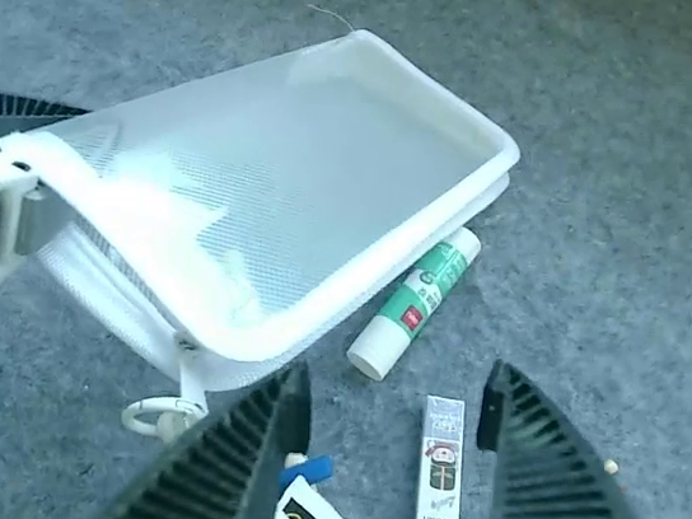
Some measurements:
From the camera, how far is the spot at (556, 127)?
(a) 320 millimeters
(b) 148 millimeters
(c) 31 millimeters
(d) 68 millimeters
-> (a)
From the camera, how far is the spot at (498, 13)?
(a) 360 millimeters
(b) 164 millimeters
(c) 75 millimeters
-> (a)
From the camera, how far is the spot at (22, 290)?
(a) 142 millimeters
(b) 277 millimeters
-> (b)
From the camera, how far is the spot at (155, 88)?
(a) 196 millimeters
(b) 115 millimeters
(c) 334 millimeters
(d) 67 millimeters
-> (c)
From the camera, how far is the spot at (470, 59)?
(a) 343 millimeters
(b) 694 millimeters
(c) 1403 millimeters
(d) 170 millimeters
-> (a)
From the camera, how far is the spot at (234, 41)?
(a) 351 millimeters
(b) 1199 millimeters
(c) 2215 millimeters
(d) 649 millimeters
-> (a)
